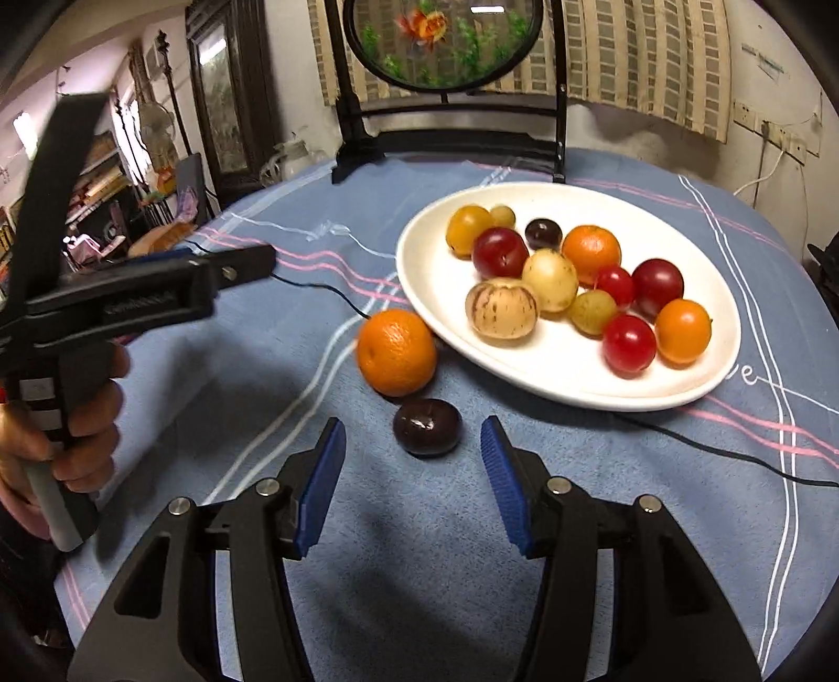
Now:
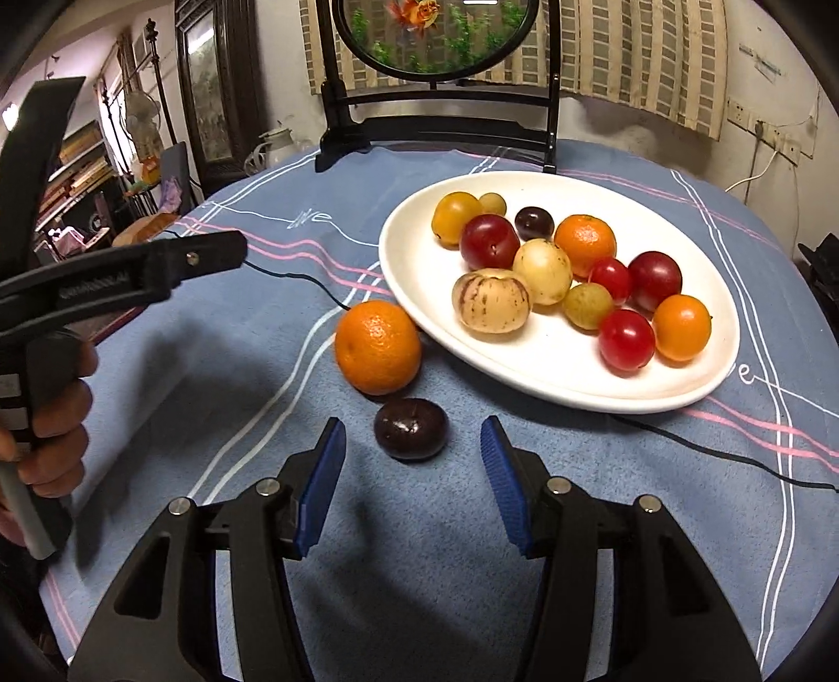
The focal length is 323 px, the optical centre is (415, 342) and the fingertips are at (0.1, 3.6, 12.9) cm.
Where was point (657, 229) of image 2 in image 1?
[662, 235]
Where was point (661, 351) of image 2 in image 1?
[663, 354]
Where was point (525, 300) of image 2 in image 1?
[533, 307]
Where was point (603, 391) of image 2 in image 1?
[606, 391]
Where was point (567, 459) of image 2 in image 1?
[572, 455]
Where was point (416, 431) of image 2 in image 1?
[431, 428]
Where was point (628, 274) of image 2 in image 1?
[632, 281]
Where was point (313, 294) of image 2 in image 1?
[333, 303]
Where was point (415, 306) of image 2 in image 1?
[430, 313]
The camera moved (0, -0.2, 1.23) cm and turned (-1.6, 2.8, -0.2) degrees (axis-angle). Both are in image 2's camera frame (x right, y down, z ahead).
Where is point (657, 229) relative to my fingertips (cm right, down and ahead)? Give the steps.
Match in image 1: (662, 235)
Lens distortion: too large to triangulate
Depth: about 20.9 cm
Right of the camera: about 20.9 cm
Down from the camera: about -9.8 cm
Offset = (right, down, depth) - fingertips = (20.9, -9.8, 20.9) - (0.1, 3.6, 12.9) = (20.8, -13.4, 8.0) cm
Would the fingertips close on that exact spot? no
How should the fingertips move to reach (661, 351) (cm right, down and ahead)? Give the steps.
Match in image 1: (663, 354)
Lens distortion: too large to triangulate
Depth: about 13.9 cm
Right of the camera: about 13.4 cm
Down from the camera: about 0.5 cm
Offset = (right, down, depth) - fingertips = (13.4, 0.5, 13.9) - (0.1, 3.6, 12.9) = (13.3, -3.1, 1.0) cm
Would the fingertips close on that exact spot? no
